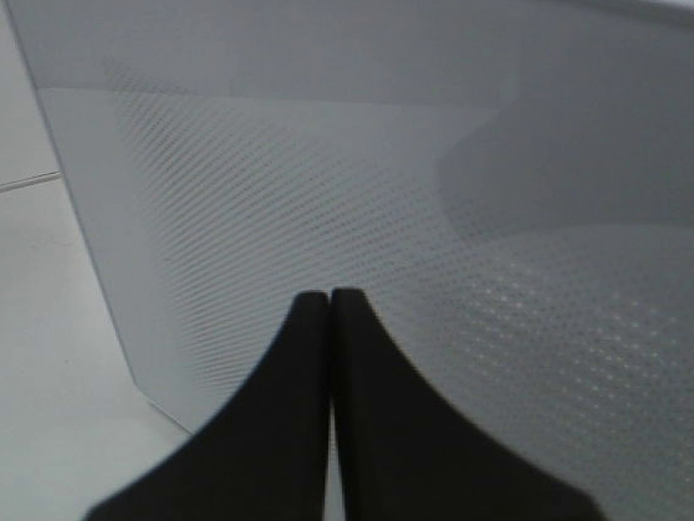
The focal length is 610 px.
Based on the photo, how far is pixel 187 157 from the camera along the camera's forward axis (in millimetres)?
174

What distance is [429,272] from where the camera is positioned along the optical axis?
0.144 metres

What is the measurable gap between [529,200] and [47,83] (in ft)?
0.523

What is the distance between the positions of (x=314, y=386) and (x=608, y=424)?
0.273 feet

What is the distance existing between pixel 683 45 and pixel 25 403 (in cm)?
34.3

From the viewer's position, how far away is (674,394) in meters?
0.123

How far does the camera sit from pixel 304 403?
0.080 meters

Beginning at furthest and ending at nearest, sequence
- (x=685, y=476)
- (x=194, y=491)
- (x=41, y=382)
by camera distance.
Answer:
(x=41, y=382) → (x=685, y=476) → (x=194, y=491)

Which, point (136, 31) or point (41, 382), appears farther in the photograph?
point (41, 382)

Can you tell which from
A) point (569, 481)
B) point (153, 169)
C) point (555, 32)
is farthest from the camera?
point (153, 169)

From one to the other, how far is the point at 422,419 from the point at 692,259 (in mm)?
60

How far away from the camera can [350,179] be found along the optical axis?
14.1cm

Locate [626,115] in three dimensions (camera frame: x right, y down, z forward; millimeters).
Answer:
(44, -23, 98)

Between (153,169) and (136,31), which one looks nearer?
(136,31)

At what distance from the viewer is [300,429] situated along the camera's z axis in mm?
74

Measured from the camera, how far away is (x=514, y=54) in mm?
102

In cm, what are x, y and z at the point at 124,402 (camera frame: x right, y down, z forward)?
(-11.8, 7.5, 33.1)

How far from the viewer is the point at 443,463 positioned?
6.6 centimetres

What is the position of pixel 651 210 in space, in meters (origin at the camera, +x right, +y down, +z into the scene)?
(0.051, -0.008, 0.105)

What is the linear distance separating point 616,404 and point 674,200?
0.052m

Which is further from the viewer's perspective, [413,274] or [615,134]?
[413,274]

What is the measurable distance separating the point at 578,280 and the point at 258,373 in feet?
0.220

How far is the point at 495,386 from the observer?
0.153 metres
